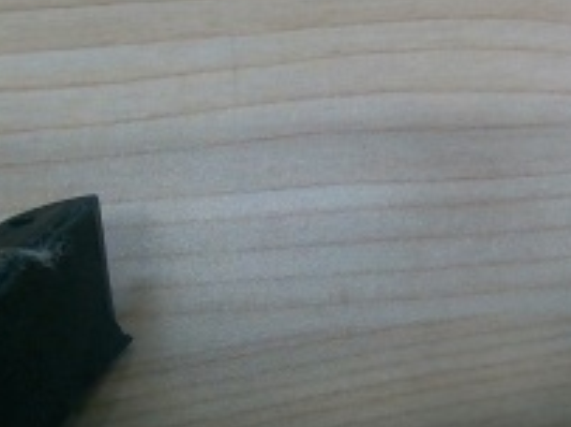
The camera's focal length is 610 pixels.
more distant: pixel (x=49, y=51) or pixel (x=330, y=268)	pixel (x=49, y=51)
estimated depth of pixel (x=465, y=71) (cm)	12
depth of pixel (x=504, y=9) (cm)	12
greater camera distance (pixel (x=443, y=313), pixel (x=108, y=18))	pixel (x=108, y=18)
